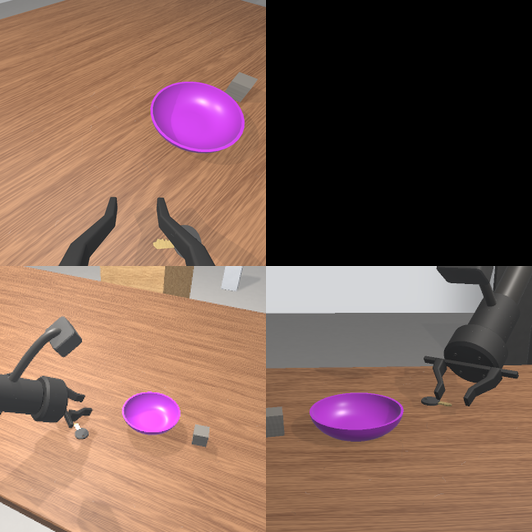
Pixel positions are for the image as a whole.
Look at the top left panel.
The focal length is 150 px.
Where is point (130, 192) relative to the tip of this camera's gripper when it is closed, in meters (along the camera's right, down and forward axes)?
(-0.006, 0.002, 0.029)

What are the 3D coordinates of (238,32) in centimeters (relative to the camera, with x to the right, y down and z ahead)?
(23.4, -22.4, 32.9)

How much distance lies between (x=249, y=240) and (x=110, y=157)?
15.7cm

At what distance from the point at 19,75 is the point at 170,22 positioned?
1.201 ft

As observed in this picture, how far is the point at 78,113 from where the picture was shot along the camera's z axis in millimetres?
225

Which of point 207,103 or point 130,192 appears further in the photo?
point 207,103

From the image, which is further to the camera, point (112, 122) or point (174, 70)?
point (174, 70)

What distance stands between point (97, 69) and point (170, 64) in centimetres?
14.0

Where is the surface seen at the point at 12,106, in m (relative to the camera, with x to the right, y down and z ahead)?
(-0.196, -0.043, 0.240)

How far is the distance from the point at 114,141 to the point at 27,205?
4.62 inches

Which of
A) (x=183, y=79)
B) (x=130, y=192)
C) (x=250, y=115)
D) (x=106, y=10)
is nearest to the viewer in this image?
(x=130, y=192)

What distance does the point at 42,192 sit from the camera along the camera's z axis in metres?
0.17

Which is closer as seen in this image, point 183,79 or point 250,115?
point 250,115

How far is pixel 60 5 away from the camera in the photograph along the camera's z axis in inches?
18.46

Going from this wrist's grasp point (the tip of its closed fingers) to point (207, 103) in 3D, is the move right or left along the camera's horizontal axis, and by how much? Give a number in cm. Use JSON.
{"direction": "right", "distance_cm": 10.2}

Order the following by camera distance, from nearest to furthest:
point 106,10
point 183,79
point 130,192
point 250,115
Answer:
point 130,192 → point 250,115 → point 183,79 → point 106,10

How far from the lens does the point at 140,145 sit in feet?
0.63

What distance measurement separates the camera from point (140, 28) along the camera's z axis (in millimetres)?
362

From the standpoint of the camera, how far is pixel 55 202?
0.523ft

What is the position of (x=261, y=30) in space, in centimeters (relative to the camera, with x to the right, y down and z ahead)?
(28.6, -22.9, 32.9)

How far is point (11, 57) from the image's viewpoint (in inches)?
12.55

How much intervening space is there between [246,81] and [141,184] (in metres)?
0.20

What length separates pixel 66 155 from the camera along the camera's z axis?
7.42 inches

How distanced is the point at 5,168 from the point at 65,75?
18.2cm

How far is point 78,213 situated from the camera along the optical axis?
0.15 meters

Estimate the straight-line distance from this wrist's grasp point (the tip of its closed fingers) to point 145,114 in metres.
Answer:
0.12
